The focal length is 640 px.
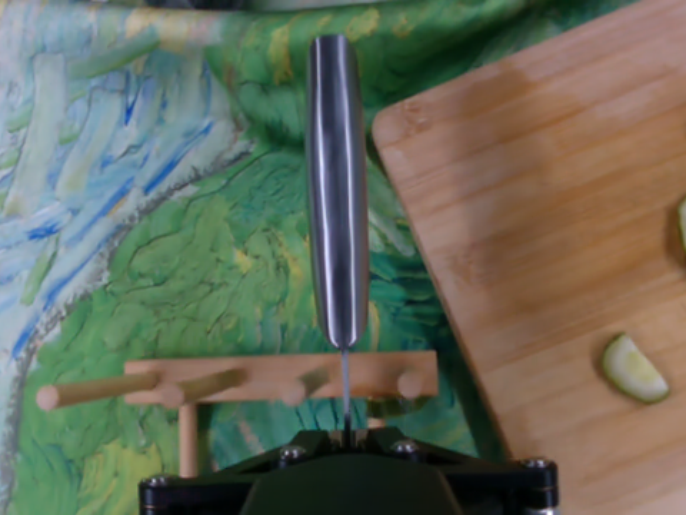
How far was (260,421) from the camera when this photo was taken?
13.06 inches

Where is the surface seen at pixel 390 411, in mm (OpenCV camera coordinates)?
(24, 78, 324)

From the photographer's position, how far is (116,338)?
345 millimetres

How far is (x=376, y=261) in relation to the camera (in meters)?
0.335

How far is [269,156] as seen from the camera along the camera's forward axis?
34.7 centimetres

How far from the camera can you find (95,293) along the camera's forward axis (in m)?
0.348

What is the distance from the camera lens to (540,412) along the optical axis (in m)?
0.305

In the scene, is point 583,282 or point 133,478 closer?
point 583,282

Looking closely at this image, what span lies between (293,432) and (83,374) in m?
0.116

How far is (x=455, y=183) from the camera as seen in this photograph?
320 millimetres

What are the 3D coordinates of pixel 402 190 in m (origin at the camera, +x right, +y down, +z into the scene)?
(0.030, -0.033, 0.322)

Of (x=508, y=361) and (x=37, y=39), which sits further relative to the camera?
(x=37, y=39)

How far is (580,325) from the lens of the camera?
1.007 feet

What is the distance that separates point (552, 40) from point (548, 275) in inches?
4.64

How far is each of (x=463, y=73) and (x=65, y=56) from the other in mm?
210

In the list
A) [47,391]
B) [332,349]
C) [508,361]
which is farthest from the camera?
[332,349]

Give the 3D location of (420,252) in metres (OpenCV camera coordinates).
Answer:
(0.039, -0.003, 0.324)

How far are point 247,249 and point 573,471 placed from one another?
194mm

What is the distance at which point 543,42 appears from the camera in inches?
12.80

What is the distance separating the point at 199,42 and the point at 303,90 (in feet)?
0.180

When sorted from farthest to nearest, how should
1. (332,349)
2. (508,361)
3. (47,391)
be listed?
1. (332,349)
2. (508,361)
3. (47,391)

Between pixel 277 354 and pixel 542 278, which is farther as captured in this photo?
pixel 277 354

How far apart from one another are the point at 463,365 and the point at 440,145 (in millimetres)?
111
